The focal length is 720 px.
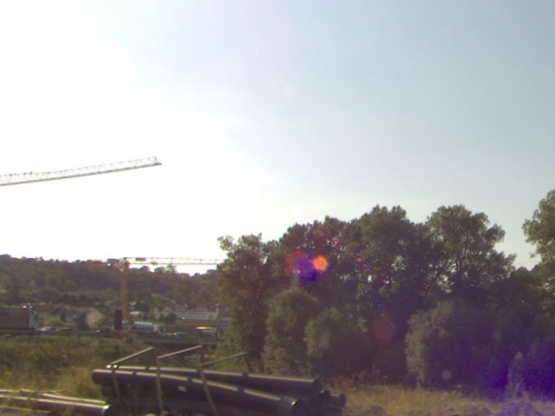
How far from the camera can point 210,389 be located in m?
15.1

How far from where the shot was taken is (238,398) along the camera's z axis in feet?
47.6

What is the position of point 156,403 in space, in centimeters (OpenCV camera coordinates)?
(-265, 419, 1654)

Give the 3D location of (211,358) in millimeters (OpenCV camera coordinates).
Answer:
(-1617, 3603, 18383)

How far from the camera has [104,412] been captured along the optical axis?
53.5 feet

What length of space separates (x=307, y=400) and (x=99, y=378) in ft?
19.5

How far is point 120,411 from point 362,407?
5.47m

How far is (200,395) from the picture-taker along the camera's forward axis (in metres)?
15.5

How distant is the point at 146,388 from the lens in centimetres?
1680

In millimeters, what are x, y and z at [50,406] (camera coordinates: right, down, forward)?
(-5287, 4574, 18075)

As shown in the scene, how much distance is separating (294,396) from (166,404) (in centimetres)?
342

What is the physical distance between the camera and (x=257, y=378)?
1491 cm

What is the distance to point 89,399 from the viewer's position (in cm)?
1780

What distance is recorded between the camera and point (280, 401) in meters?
13.7

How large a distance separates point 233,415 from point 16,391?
7.15 metres

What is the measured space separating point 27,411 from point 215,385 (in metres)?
5.43

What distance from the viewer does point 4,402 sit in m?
19.5
